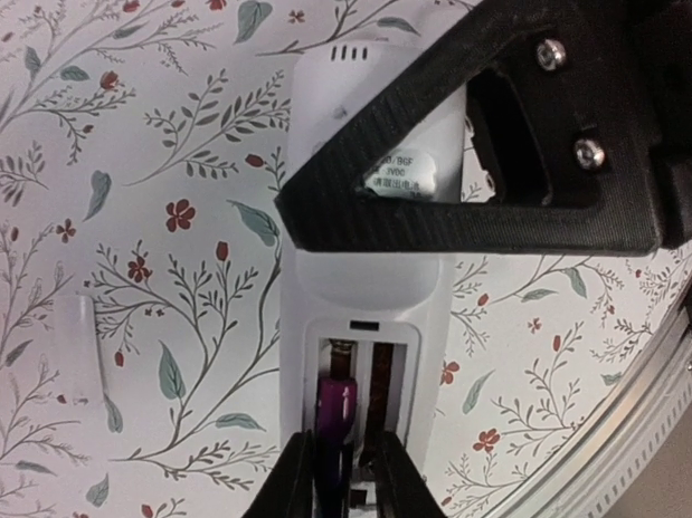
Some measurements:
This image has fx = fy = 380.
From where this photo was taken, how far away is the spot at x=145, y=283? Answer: 17.9 centimetres
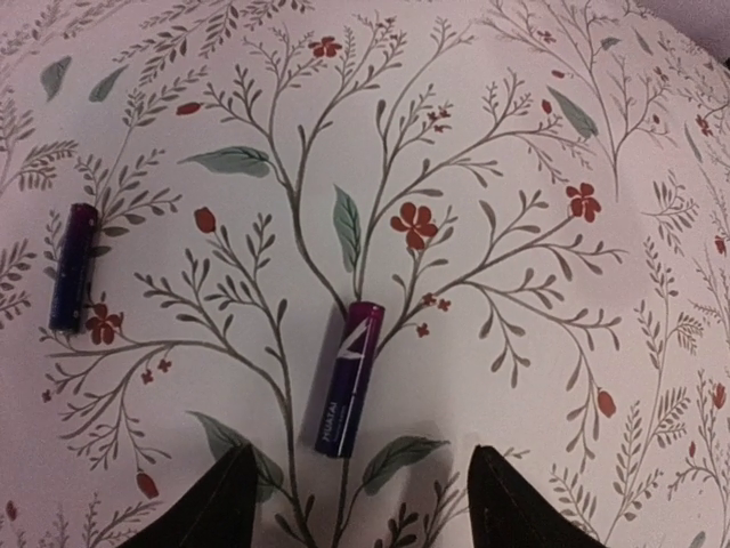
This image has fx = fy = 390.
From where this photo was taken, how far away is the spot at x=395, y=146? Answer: 13.6 centimetres
